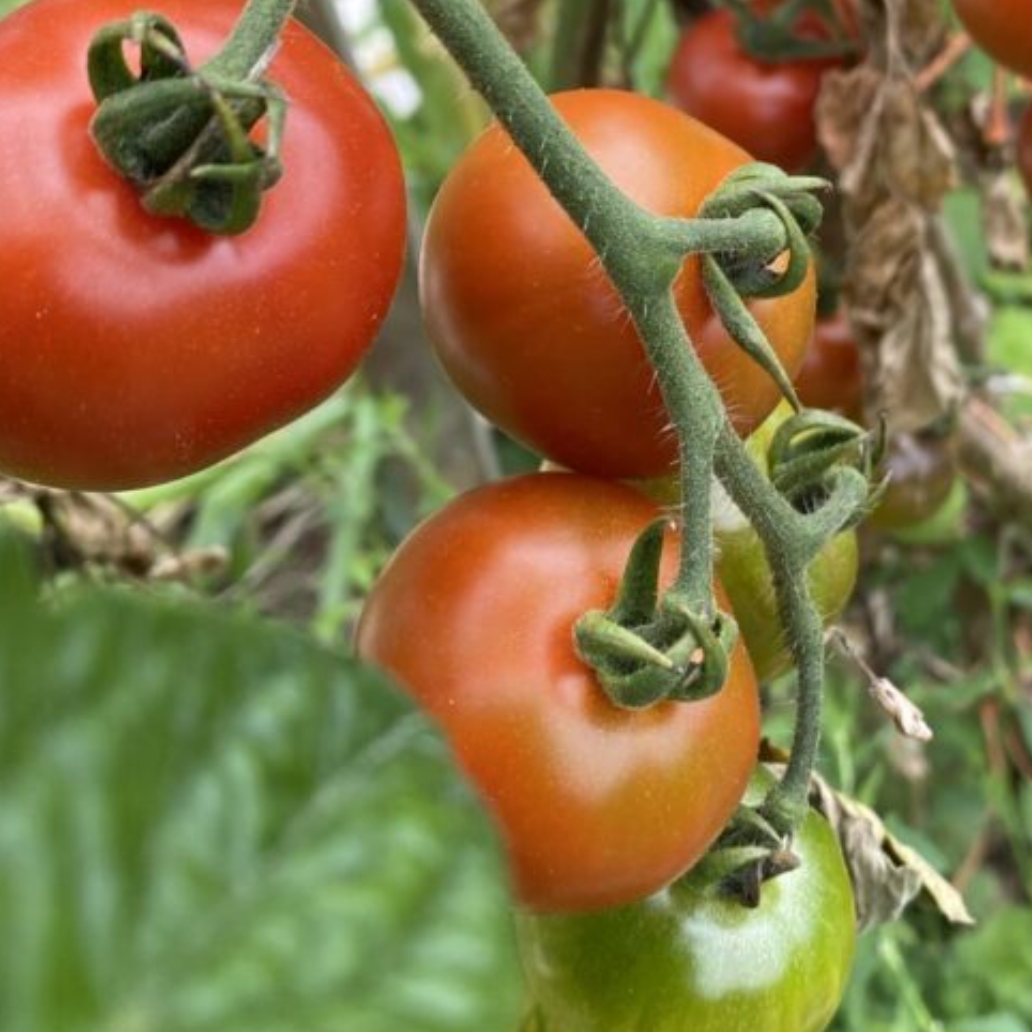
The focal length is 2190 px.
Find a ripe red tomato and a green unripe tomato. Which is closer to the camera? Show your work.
Ripe red tomato: pixel (547, 701), depth ≈ 27.3 cm
Green unripe tomato: pixel (699, 975), depth ≈ 30.2 cm
Depths: 27.3 < 30.2
Closer: ripe red tomato
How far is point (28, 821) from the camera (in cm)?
17.4
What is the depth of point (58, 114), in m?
0.249
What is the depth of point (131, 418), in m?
0.253
